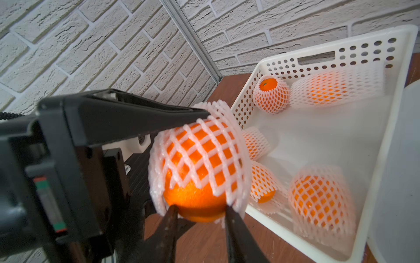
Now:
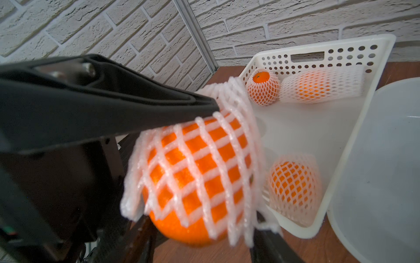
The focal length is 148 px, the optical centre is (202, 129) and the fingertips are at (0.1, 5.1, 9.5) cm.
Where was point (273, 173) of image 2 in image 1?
[293, 190]
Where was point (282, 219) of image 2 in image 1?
[311, 249]
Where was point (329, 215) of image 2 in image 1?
[370, 244]
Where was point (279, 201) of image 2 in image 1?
[304, 224]
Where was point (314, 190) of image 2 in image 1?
[346, 209]
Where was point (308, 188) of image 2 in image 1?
[338, 208]
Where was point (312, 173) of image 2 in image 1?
[340, 190]
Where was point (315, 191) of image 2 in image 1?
[347, 211]
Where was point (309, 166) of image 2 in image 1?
[335, 181]
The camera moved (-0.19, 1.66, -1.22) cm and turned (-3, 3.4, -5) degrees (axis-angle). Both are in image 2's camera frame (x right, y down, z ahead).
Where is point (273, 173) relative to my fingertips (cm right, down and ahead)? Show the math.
In image 1: (293, 190)
Lens distortion: small
Without the rotation = (293, 190) rotated by (3, -3.4, 5) degrees = (275, 186)
Disparity in y = 186 − 173 = 13 px
Pixels from centre = 186 − 129 = 57 px
Depth = (focal length × move down − pixels from centre × move ahead) / disparity = (148 × 1.66 − 57 × (-1.22)) / 13 = (245.68 − (-69.54)) / 13 = 315.22 / 13 = 24.2 cm
Right of the camera ≈ 11.7 cm
Down from the camera ≈ 6.8 cm
Offset = (right, down, depth) − fingertips = (11.7, 6.8, 24.2) − (0.1, 5.1, 9.5) = (11.6, 1.7, 14.7) cm
Between the fingers? no
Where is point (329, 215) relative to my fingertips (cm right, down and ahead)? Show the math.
In image 1: (370, 244)
Lens distortion: small
Without the rotation = (370, 244) rotated by (3, -3.4, 5) degrees = (336, 238)
Disparity in y = 238 − 215 = 23 px
Pixels from centre = 238 − 129 = 109 px
Depth = (focal length × move down − pixels from centre × move ahead) / disparity = (148 × 1.66 − 109 × (-1.22)) / 23 = (245.68 − (-132.98)) / 23 = 378.66 / 23 = 16.5 cm
Right of the camera ≈ 14.2 cm
Down from the camera ≈ 9.0 cm
Offset = (right, down, depth) − fingertips = (14.2, 9.0, 16.5) − (0.1, 5.1, 9.5) = (14.1, 3.9, 7.0) cm
Between the fingers? no
